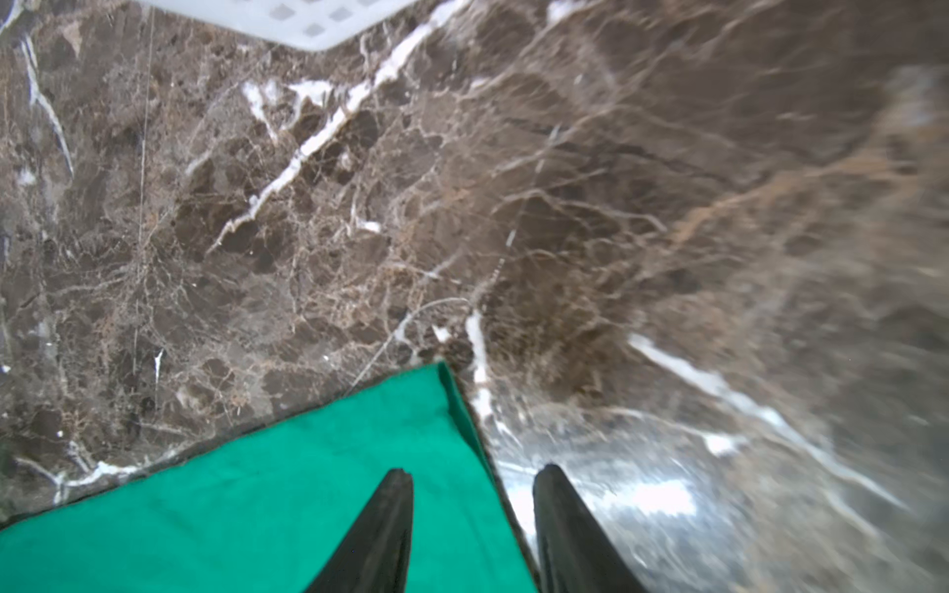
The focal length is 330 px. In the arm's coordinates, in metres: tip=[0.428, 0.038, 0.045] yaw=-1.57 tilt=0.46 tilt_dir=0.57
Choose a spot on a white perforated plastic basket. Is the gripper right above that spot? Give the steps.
White perforated plastic basket: at (311, 25)
Going straight down, the gripper lands at: (497, 430)
Gap right in the picture ≈ -0.056 m
Gap up in the picture ≈ 0.129 m
Picture right, in the arm's axes = (cos(yaw), sin(yaw)) = (cos(-1.57), sin(-1.57)) = (0.001, -1.000)
Picture up, in the arm's axes = (-sin(yaw), cos(yaw)) = (1.000, 0.001)
Move = gap right × picture right + gap up × picture up = -0.056 × (0.001, -1.000) + 0.129 × (1.000, 0.001) = (0.129, 0.056) m
Target = tip + move = (0.428, 0.038) + (0.129, 0.056) = (0.557, 0.094) m
Length of the move = √(0.129² + 0.056²) = 0.141 m
Lined up (within 0.02 m)? 0.141 ≥ 0.02, so no
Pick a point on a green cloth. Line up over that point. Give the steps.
Green cloth: at (241, 520)
Going straight down, the gripper lands at: (497, 430)
Gap right in the picture ≈ -0.129 m
Gap up in the picture ≈ -0.060 m
Picture right, in the arm's axes = (cos(yaw), sin(yaw)) = (cos(-1.57), sin(-1.57)) = (0.001, -1.000)
Picture up, in the arm's axes = (-sin(yaw), cos(yaw)) = (1.000, 0.001)
Move = gap right × picture right + gap up × picture up = -0.129 × (0.001, -1.000) + (-0.060) × (1.000, 0.001) = (-0.060, 0.129) m
Target = tip + move = (0.428, 0.038) + (-0.060, 0.129) = (0.368, 0.167) m
Length of the move = √((-0.060)² + 0.129²) = 0.142 m
Already lined up (within 0.02 m)? 0.142 ≥ 0.02, so no
